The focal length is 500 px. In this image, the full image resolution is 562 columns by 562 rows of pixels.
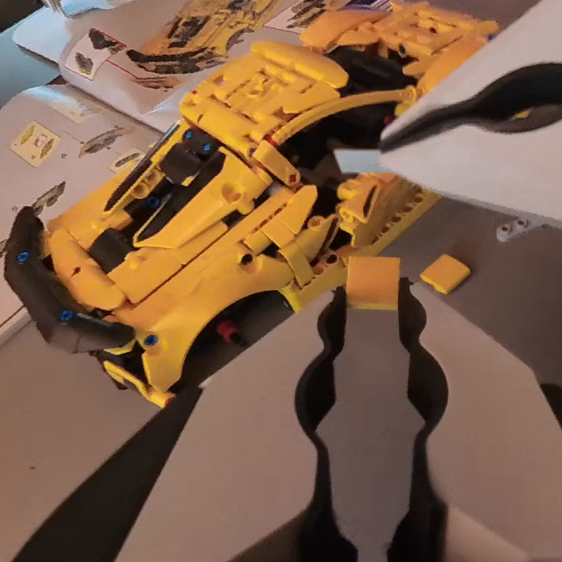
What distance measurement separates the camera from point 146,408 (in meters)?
0.238

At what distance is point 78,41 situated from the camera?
441 millimetres

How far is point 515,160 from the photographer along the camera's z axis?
9.9 cm

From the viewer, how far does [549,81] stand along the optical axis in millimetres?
102

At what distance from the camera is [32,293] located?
0.225m

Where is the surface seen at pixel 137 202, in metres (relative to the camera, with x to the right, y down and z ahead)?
(-0.060, -0.032, 0.247)

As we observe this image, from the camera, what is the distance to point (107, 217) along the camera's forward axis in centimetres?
24.7

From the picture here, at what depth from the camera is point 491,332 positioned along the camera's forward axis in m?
0.194

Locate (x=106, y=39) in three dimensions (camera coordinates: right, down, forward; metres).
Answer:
(-0.121, -0.175, 0.430)

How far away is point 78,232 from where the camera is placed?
0.249m

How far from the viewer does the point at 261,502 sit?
71 millimetres
